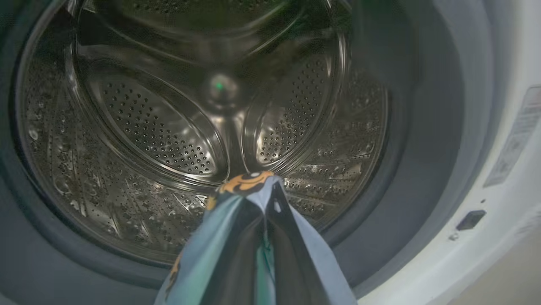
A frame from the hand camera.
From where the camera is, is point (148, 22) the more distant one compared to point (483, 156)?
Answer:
yes
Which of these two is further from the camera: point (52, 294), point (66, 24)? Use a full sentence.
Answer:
Between point (52, 294) and point (66, 24), the greater distance from the camera belongs to point (66, 24).
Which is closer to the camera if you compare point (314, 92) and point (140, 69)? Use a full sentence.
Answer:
Comparing point (314, 92) with point (140, 69), the nearer to the camera is point (140, 69).
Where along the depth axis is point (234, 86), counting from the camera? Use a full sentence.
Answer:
In camera coordinates, point (234, 86) has a depth of 42.3 cm.
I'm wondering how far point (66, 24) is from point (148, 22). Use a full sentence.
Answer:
From point (148, 22) to point (66, 24) it is 11.5 cm.
